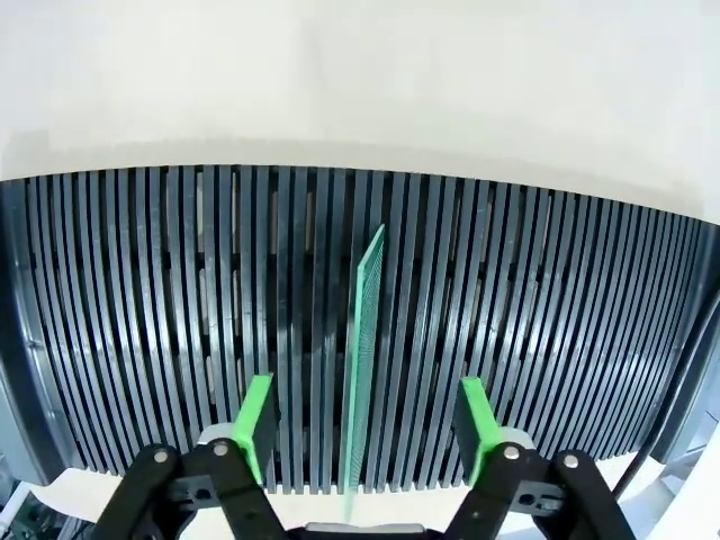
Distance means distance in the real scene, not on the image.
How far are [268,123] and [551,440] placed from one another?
0.245 meters

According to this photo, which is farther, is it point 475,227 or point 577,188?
point 577,188

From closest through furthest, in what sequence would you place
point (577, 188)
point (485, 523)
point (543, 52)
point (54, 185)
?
point (485, 523)
point (54, 185)
point (543, 52)
point (577, 188)

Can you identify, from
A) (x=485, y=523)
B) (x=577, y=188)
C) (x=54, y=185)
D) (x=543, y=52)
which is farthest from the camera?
(x=577, y=188)

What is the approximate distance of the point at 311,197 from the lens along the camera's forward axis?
0.548ft

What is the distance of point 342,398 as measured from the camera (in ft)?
0.643

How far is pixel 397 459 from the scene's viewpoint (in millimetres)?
211

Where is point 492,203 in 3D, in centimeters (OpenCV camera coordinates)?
(6.1, -3.6, 17.5)

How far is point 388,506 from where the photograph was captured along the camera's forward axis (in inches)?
9.84

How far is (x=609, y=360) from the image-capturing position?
207 millimetres

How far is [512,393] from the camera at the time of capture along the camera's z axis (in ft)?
0.684

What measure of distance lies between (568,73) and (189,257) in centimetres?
21.3

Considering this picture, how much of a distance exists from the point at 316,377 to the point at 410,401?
0.163 ft

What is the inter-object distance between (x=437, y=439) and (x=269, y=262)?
0.133 meters

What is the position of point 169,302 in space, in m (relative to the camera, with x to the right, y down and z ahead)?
(-0.088, 0.009, 0.172)

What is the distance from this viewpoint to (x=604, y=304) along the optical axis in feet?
0.642

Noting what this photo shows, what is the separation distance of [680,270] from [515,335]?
12.6 cm

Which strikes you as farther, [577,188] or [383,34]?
[577,188]

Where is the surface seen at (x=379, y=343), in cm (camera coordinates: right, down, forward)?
(1.0, 2.9, 18.8)

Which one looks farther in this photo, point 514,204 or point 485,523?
point 514,204

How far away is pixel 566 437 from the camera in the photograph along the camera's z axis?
0.728ft

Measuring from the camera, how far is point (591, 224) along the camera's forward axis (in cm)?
18.0

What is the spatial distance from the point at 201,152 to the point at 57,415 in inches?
6.76
